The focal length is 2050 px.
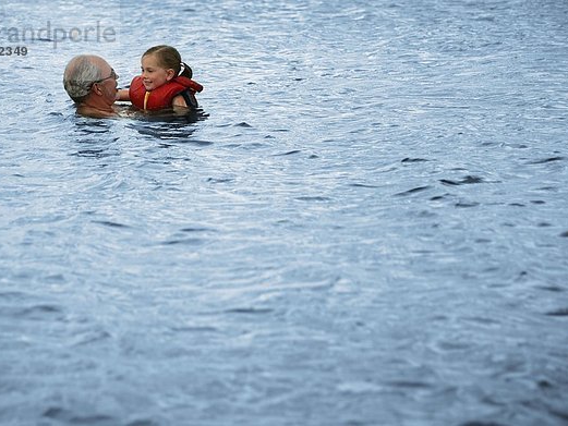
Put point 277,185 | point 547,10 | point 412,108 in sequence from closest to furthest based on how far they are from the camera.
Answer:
1. point 277,185
2. point 412,108
3. point 547,10

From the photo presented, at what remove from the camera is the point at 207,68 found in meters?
25.1

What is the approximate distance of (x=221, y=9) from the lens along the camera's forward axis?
113 feet

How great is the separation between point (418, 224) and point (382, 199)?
1.14 metres

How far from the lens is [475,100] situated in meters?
20.5

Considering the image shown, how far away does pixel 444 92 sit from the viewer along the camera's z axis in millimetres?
21361

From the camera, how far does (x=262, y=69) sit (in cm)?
2452

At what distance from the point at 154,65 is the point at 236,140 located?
176cm

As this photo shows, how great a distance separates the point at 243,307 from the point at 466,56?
572 inches

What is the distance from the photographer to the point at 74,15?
3509 centimetres

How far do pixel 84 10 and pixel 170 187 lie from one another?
69.8ft

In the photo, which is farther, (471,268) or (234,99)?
(234,99)

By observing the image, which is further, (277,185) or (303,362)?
(277,185)

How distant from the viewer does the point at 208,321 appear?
10.6 m

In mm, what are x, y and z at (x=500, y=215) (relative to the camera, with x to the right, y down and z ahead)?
(1457, 15, 13782)

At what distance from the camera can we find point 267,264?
12.2m

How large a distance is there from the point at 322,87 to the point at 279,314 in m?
11.6

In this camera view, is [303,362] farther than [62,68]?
No

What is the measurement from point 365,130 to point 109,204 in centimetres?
441

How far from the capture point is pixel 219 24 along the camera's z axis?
103 feet

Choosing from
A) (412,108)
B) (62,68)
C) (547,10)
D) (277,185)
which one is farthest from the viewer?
(547,10)

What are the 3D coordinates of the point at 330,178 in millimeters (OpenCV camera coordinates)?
(360, -268, 15758)

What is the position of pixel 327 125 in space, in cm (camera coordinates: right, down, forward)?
(40, -81, 1905)
